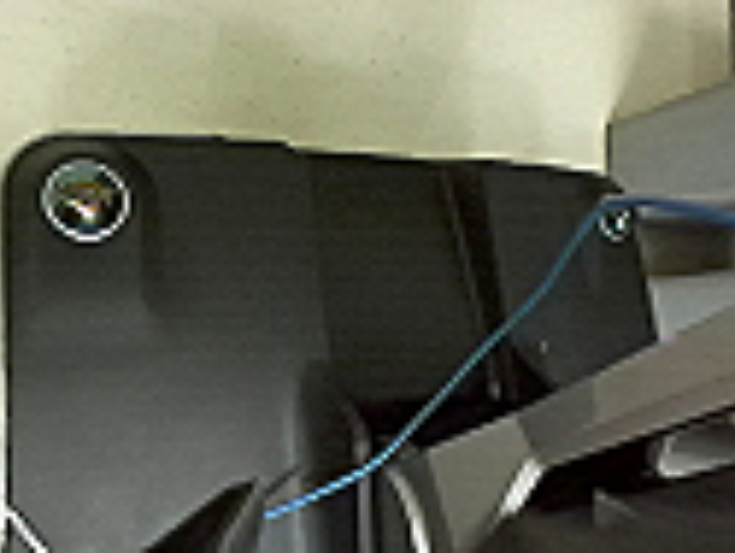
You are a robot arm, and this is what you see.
the surface at (2, 67) z-depth: 59cm
the surface at (114, 379) z-depth: 36cm
the surface at (485, 261) z-depth: 54cm
the surface at (596, 514) z-depth: 30cm
